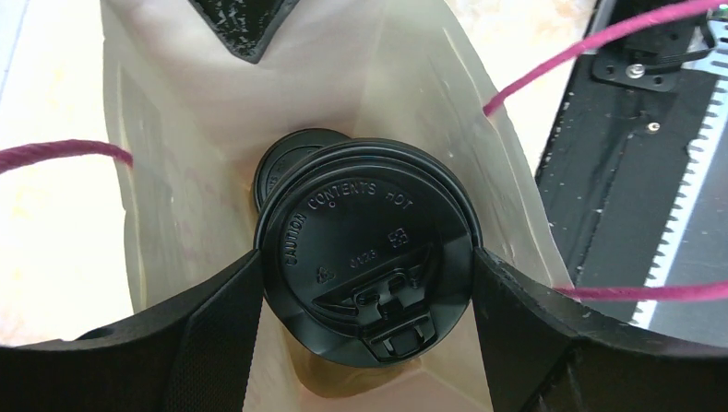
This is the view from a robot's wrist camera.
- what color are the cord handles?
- they're a pinkish magenta.
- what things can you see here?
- there's a pale bag with cord handles, a couple of round black lids, and the gripper's dark fingers.
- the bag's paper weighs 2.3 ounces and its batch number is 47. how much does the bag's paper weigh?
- 2.3 ounces
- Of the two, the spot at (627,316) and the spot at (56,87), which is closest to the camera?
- Of the spot at (627,316) and the spot at (56,87), the lower depth value goes to the spot at (627,316).
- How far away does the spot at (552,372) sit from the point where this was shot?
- The spot at (552,372) lies at roughly 8.0 centimeters from the camera.
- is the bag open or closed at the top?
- it's open, you can see right down into it.
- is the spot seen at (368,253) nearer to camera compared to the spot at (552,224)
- yes
